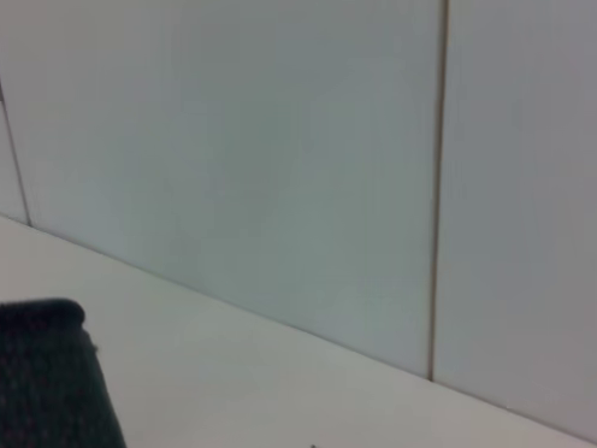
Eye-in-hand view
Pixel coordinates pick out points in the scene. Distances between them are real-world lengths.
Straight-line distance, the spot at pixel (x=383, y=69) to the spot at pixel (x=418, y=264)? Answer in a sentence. It's about 0.09 m.
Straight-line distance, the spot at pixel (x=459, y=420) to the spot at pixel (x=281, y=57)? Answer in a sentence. It's about 0.20 m.
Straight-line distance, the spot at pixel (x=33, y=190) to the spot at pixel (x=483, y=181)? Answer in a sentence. It's about 0.41 m.
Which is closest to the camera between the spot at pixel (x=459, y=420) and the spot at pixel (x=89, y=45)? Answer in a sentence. Pretty sure it's the spot at pixel (x=459, y=420).
